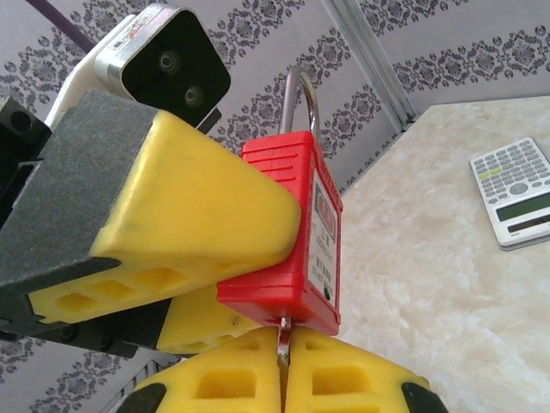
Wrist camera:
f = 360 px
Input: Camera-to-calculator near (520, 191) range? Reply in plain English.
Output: Measured from the camera, the calculator near (520, 191) is 16.0 inches away.
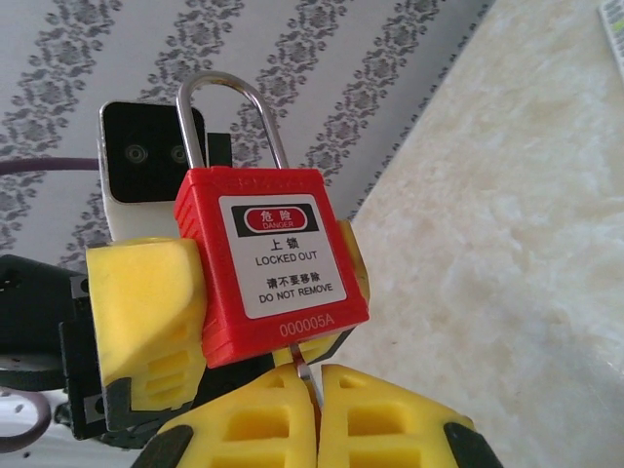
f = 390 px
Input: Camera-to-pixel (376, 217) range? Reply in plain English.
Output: Measured from the camera, pixel (376, 217) is 23.0 inches away.
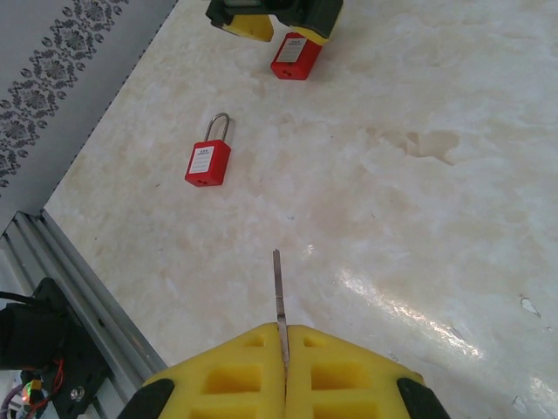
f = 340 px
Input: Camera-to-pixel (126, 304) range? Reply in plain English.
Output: Measured from the camera, pixel (126, 304) is 14.6 inches away.
